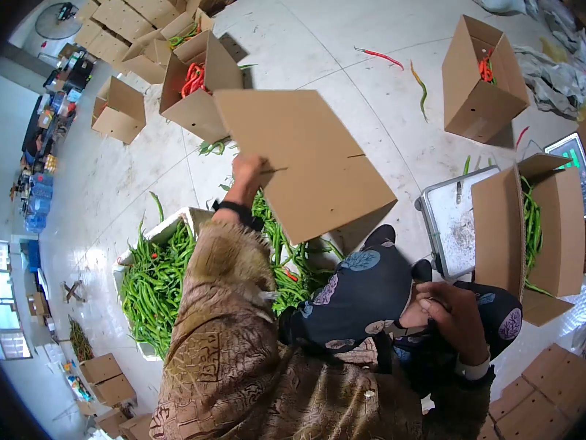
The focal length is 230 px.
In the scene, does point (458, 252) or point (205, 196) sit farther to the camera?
point (205, 196)

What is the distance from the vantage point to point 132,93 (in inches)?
50.28

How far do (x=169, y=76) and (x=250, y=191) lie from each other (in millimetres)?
651

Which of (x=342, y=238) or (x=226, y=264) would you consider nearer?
(x=226, y=264)

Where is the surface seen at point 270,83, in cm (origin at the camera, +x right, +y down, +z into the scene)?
(-10.7, -59.4, 85.6)

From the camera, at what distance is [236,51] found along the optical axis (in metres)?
0.94

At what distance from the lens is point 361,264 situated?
0.892 ft

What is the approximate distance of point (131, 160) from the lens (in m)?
1.13

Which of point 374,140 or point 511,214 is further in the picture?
point 374,140

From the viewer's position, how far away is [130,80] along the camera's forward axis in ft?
4.17

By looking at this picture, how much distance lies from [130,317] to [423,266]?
106.1cm

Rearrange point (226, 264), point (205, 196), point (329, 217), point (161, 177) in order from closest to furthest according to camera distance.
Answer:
1. point (226, 264)
2. point (329, 217)
3. point (205, 196)
4. point (161, 177)

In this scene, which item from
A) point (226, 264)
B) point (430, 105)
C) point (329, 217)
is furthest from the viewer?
point (430, 105)

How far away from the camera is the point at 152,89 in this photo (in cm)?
113.1

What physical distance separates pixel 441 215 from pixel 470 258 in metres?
0.18

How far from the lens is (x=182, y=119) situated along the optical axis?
2.207 ft

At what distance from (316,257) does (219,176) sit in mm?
508

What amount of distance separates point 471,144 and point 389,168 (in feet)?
1.19

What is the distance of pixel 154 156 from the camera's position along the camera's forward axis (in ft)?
3.42

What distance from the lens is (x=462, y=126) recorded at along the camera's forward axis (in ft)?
1.78

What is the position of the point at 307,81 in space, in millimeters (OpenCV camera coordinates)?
(52, -573, 808)

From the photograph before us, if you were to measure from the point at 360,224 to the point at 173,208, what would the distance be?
0.83 meters

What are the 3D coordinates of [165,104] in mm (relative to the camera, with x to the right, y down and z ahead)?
(-462, -396, 629)
